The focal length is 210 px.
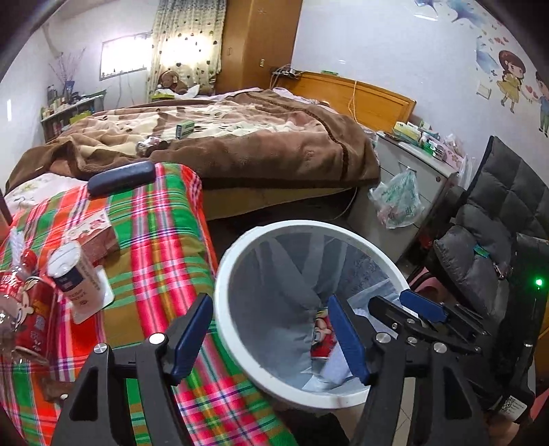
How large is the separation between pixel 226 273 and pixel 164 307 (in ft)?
0.237

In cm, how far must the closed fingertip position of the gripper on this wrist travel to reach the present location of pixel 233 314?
7.8

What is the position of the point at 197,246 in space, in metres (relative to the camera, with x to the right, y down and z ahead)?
(-0.092, 0.007, 0.251)

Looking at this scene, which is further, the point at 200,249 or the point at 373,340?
the point at 200,249

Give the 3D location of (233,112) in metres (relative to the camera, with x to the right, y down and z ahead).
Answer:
(-0.234, -0.796, 1.116)

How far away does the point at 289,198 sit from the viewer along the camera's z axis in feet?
2.690

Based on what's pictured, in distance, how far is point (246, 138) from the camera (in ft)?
2.149

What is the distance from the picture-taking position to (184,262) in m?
0.220

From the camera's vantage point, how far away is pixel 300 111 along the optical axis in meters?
1.009

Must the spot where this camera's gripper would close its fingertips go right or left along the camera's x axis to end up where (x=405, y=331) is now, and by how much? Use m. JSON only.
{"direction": "right", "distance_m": 0.092}

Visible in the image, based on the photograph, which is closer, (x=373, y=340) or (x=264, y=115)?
(x=373, y=340)

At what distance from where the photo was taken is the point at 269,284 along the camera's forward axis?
302 millimetres

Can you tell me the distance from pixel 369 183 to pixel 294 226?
0.790m

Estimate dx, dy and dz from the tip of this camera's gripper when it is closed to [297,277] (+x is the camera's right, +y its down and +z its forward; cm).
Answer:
(4.3, 2.5, 21.3)

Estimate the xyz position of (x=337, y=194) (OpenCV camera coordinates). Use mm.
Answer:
(326, -229, 997)

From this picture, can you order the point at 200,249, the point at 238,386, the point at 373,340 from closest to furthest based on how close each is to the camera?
the point at 373,340
the point at 238,386
the point at 200,249

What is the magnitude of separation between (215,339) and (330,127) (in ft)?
3.439

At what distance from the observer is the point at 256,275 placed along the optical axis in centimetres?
27.0

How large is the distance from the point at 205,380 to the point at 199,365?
1.5 cm

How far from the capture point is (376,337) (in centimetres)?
7.3

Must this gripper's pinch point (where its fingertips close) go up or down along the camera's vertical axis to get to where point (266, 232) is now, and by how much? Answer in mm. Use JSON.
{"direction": "up", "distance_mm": 45}

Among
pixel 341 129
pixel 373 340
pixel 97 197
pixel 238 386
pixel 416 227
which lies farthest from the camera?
pixel 341 129

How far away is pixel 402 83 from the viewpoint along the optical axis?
87.1 cm

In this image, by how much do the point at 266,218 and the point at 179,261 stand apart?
82.9 centimetres

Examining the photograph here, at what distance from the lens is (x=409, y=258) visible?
3.099ft

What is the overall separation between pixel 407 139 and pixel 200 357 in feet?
3.731

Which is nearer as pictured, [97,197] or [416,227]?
[97,197]
